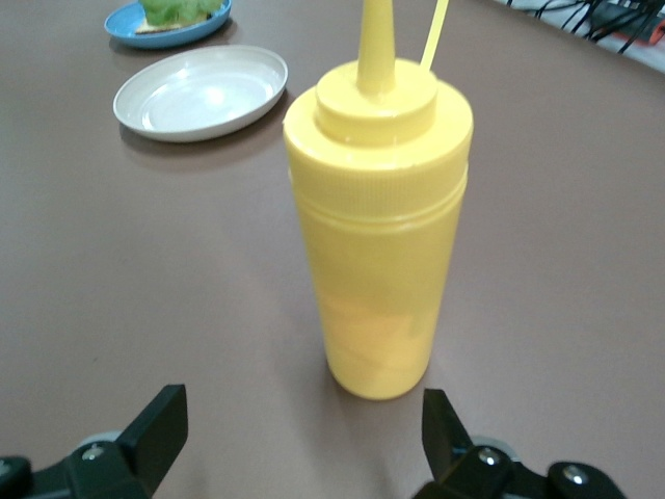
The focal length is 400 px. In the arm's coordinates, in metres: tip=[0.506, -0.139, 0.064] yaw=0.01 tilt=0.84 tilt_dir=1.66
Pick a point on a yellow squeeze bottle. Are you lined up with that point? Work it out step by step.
Yellow squeeze bottle: at (377, 137)
Spot straight below the gripper: (326, 447)
Gap right in the picture ≈ 0.031 m
Gap up in the picture ≈ 0.033 m
Picture right, in the arm's axes = (cos(yaw), sin(yaw)) = (cos(0.01), sin(0.01)) = (1.000, 0.010)
Picture up, in the arm's axes = (-sin(yaw), cos(yaw)) = (-0.010, 1.000)
Move = gap right * picture right + gap up * picture up = 0.031 * (1.000, 0.010) + 0.033 * (-0.010, 1.000) = (0.031, 0.033) m
Target = tip + move = (0.506, -0.139) + (0.031, 0.033) = (0.537, -0.106) m
Distance to move = sqrt(0.031^2 + 0.033^2) = 0.045 m
Lined up (within 0.02 m)? 0.045 >= 0.02, so no
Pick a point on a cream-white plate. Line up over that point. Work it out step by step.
Cream-white plate: at (202, 94)
Spot straight below the gripper: (326, 447)
Gap right in the picture ≈ -0.148 m
Gap up in the picture ≈ 0.398 m
Picture right, in the arm's axes = (cos(yaw), sin(yaw)) = (cos(0.01), sin(0.01)) = (1.000, 0.010)
Picture up, in the arm's axes = (-sin(yaw), cos(yaw)) = (-0.010, 1.000)
Move = gap right * picture right + gap up * picture up = -0.148 * (1.000, 0.010) + 0.398 * (-0.010, 1.000) = (-0.152, 0.397) m
Target = tip + move = (0.506, -0.139) + (-0.152, 0.397) = (0.354, 0.258) m
Distance to move = sqrt((-0.152)^2 + 0.397^2) = 0.425 m
Lined up before the move (within 0.02 m)? 0.425 >= 0.02, so no
